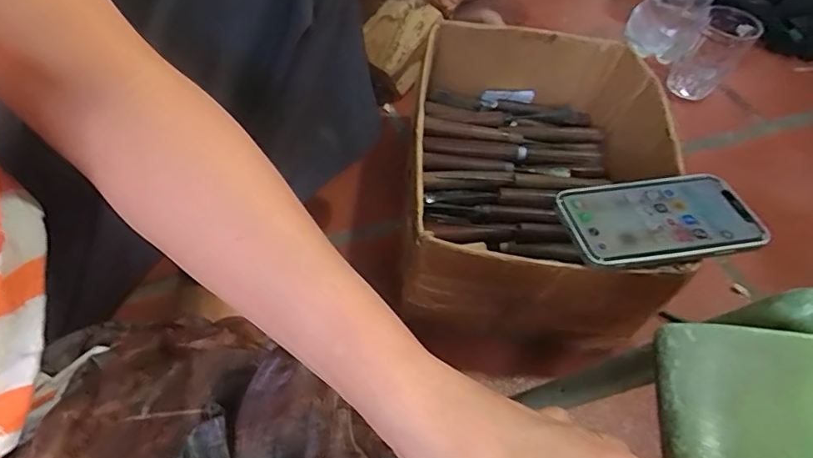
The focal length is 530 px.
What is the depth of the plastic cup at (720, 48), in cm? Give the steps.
Opposite edges: (743, 11), (681, 99)
Actual size across the view ≈ 15.5 cm
Size in the image = √((743 − 681)² + (99 − 11)²) = 108 px
Distance from the camera = focal length × actual size / size in the image = 530 × 15.5 / 108 = 76.1 cm
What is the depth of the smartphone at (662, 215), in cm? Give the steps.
Opposite edges: (569, 233), (753, 211)
Actual size across the view ≈ 15.0 cm
Size in the image = √((753 − 569)² + (233 − 211)²) = 185 px
Distance from the camera = focal length × actual size / size in the image = 530 × 15.0 / 185 = 43.0 cm
